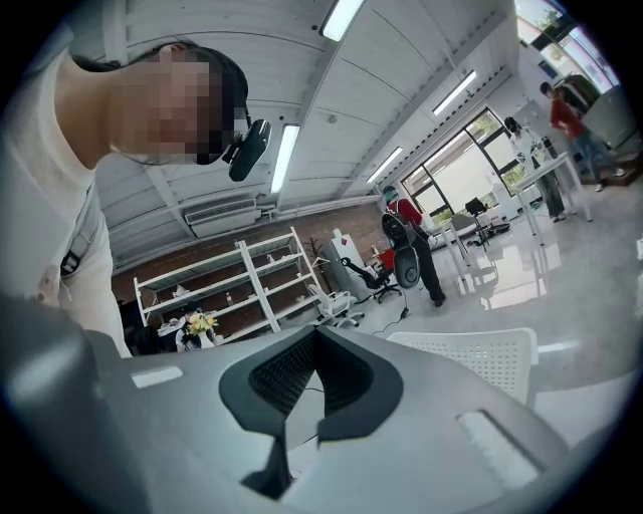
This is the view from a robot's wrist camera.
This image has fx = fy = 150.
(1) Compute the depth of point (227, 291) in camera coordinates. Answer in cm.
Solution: Depth: 261.0 centimeters.
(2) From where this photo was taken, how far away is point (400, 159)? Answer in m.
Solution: It's about 3.829 meters away.
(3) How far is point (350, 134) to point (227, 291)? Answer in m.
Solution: Roughly 3.718 meters.
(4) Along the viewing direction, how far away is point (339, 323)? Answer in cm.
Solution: 212.7 centimeters or so.
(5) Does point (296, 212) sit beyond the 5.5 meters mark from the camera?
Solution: no
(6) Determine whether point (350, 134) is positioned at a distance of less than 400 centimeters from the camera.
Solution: yes
